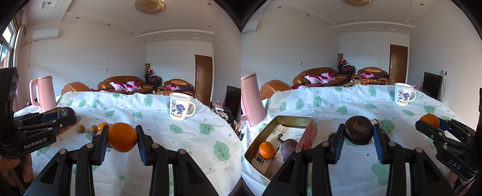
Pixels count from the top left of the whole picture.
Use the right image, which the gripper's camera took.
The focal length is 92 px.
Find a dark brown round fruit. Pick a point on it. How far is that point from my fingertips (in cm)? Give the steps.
Where the fingertips would meet: at (358, 127), depth ≈ 13.1 cm
Dark brown round fruit: at (358, 130), depth ≈ 10.5 cm
Forward = object depth - fingertip depth = 10.5 - 13.1 = -2.6 cm
Right of the fingertips ≈ 0.0 cm
Down from the fingertips ≈ -0.3 cm
Straight-line distance = √(forward² + right² + down²) = √((-2.6)² + 0.0² + (-0.3)²) = 2.6 cm
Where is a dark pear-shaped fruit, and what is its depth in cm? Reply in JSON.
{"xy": [287, 147], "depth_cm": 12.3}
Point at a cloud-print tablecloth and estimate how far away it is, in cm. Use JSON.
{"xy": [346, 105], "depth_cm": 39.4}
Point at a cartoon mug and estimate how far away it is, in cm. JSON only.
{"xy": [403, 94], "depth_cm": 39.2}
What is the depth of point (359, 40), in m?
3.827
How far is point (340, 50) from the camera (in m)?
4.258
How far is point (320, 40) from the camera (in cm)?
281.5
